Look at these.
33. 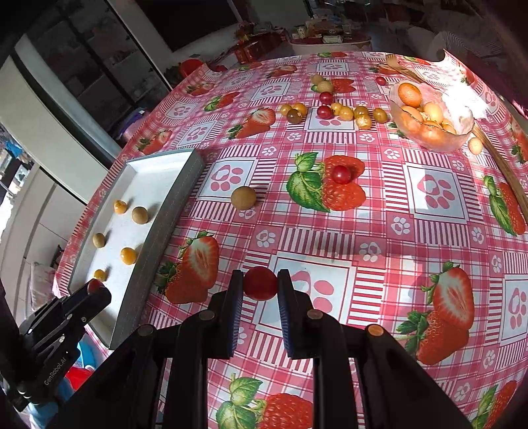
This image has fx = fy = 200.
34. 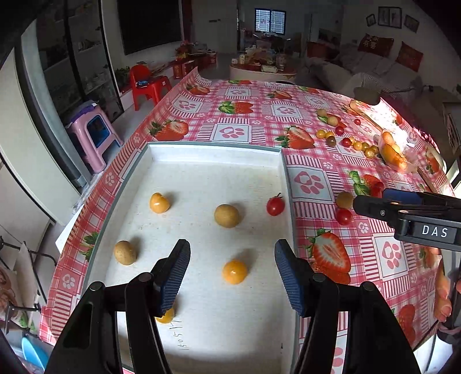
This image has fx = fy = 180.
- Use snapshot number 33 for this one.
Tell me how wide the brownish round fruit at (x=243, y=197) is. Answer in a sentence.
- The physical width of the brownish round fruit at (x=243, y=197) comes out to 2.8 centimetres.
